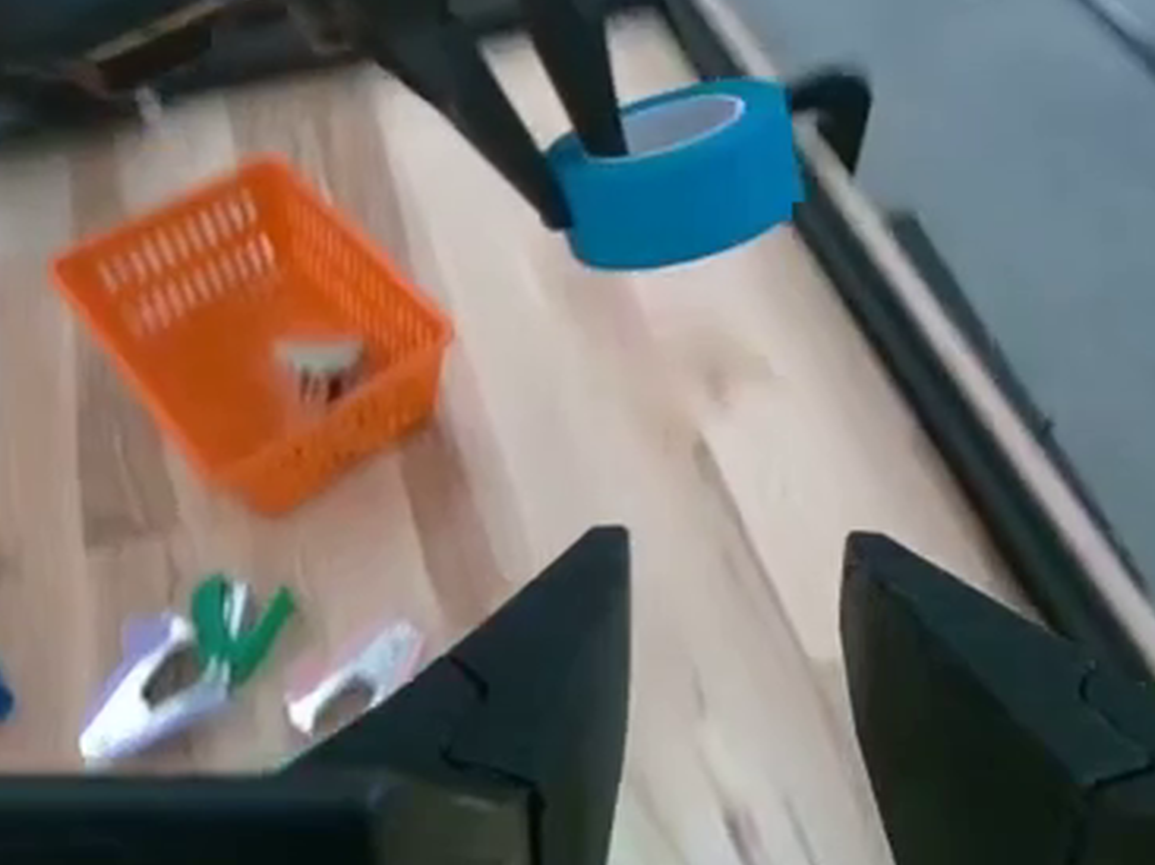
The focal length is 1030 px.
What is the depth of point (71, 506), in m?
0.43
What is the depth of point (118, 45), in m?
0.21
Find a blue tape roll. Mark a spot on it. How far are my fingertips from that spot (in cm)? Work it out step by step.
Where the fingertips would meet: at (740, 570), depth ≈ 10.9 cm
Blue tape roll: at (698, 187), depth ≈ 22.8 cm
Ahead = object depth − fingertip depth = 22.8 − 10.9 = 11.9 cm
Right of the fingertips ≈ 0.2 cm
Down from the fingertips ≈ -6.5 cm
Total distance = √(ahead² + right² + down²) = √(11.9² + 0.2² + (-6.5)²) = 13.6 cm
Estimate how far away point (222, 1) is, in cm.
22.7
